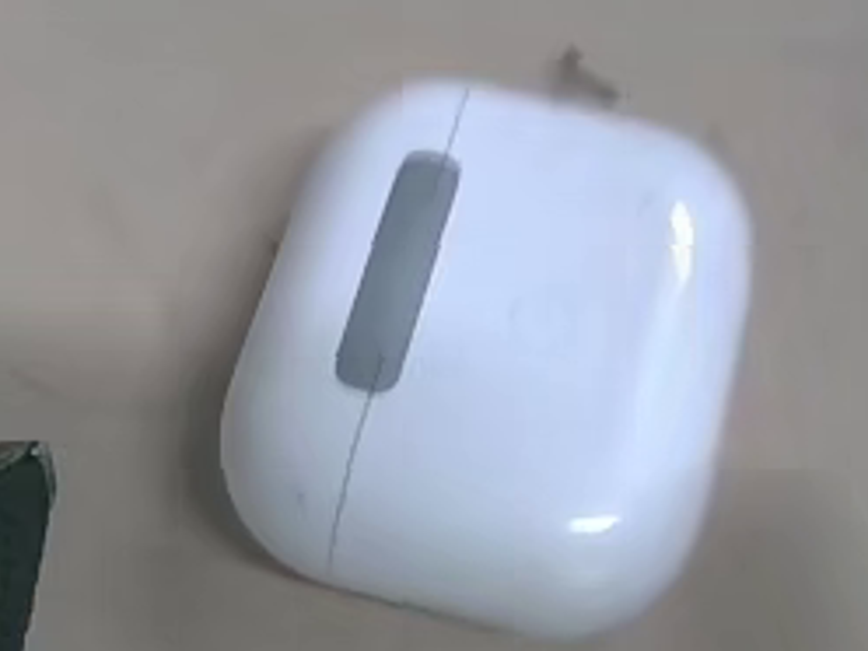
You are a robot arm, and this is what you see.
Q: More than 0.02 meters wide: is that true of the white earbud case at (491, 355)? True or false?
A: true
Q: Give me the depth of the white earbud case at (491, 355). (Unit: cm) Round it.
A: about 12 centimeters
